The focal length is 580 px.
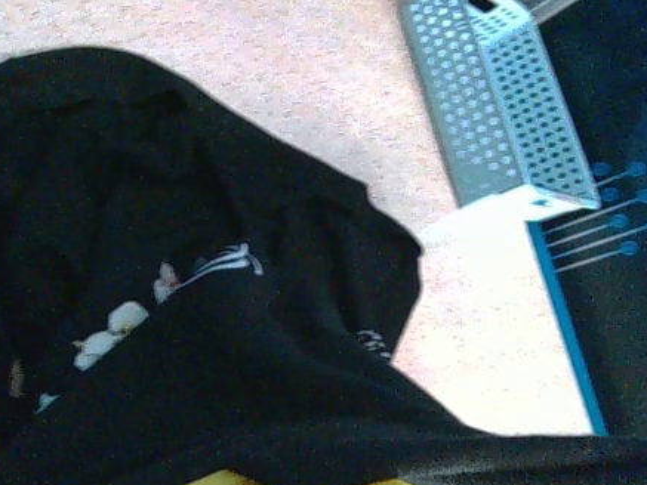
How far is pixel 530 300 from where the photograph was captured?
69.9 centimetres

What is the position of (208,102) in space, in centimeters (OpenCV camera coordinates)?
(-8.4, -10.1, 41.7)

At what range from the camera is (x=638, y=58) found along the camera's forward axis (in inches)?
29.51

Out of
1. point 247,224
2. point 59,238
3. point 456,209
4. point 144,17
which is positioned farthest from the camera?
point 456,209

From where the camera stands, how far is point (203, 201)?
371mm

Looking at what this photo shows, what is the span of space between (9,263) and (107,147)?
0.099 metres

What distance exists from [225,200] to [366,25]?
1.167ft

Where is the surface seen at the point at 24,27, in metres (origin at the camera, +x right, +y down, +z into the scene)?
(-0.180, -0.130, 0.341)

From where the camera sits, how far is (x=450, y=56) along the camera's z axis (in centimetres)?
66.2

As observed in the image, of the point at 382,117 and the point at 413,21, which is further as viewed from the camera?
the point at 413,21

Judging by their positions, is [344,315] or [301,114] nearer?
[344,315]

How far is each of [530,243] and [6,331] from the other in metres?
0.655

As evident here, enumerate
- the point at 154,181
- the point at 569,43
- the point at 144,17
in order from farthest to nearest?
the point at 569,43 → the point at 144,17 → the point at 154,181

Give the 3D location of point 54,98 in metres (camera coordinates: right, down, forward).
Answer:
(-0.154, -0.082, 0.323)

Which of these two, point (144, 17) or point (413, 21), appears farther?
point (413, 21)

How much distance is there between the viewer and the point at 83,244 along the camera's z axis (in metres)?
0.291

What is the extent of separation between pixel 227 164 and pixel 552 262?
1.841 feet

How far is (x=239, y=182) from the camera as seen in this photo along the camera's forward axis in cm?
40.4

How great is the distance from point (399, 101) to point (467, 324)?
0.250 meters

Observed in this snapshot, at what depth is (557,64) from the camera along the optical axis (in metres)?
0.820

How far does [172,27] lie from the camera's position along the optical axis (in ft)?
1.417

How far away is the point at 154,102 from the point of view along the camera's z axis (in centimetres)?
37.0

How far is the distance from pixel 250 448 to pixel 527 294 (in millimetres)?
668
